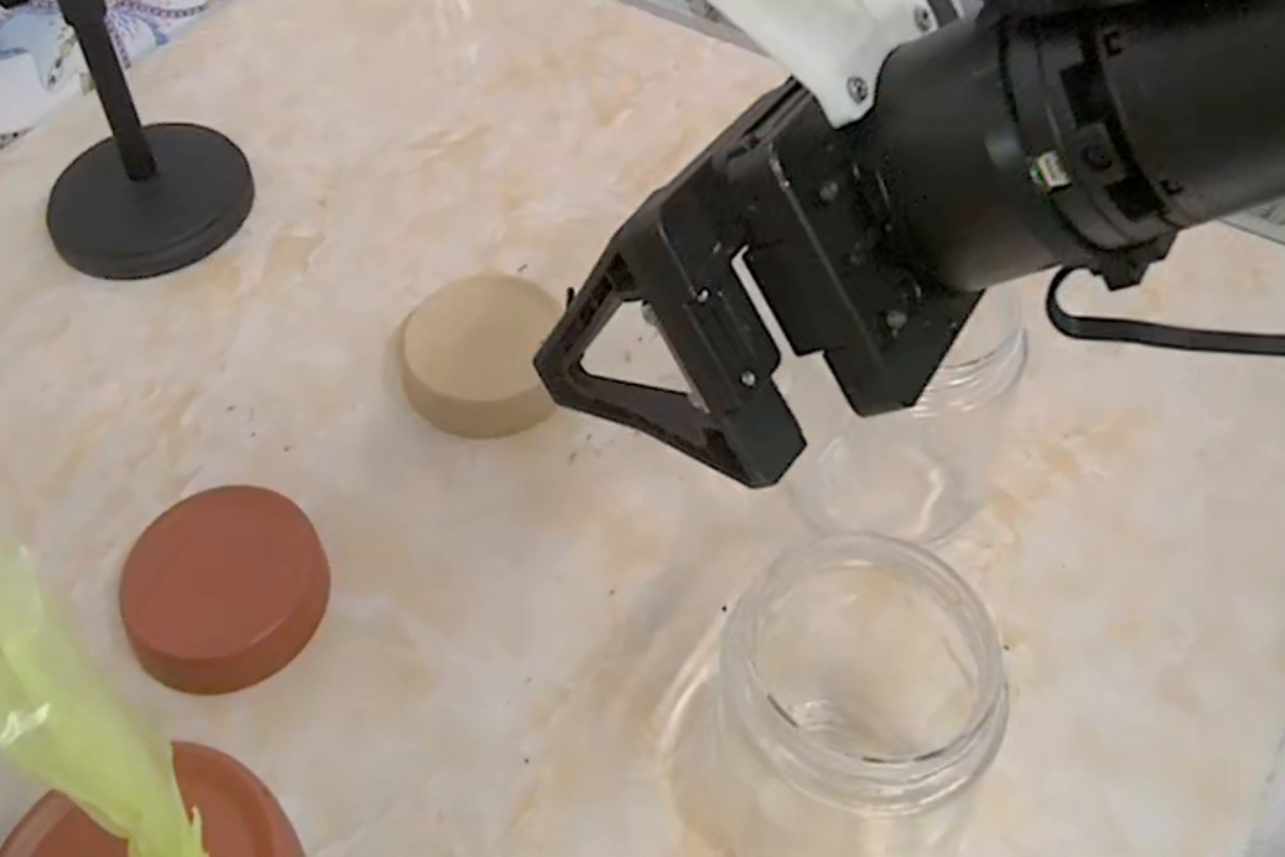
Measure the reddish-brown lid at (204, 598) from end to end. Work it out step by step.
Actual size ≈ 8.1 cm
Endpoints: (127, 637), (319, 541)
Apparent size = sqrt((319 - 127)^2 + (637 - 541)^2) = 215 px
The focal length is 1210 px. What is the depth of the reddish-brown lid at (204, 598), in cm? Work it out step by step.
Distance from the camera = focal length * actual size / apparent size = 1210 * 8.1 / 215 = 45.6 cm
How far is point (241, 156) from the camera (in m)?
0.680
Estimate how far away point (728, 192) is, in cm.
25.4
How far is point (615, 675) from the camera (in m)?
0.470
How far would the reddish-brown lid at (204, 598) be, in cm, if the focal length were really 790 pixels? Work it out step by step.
Distance from the camera = focal length * actual size / apparent size = 790 * 8.1 / 215 = 29.8 cm
